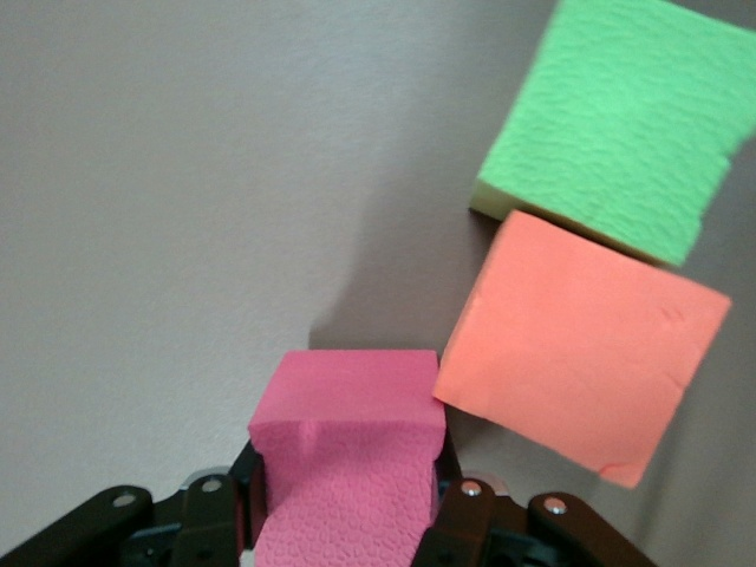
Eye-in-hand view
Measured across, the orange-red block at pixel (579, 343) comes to 63 mm.
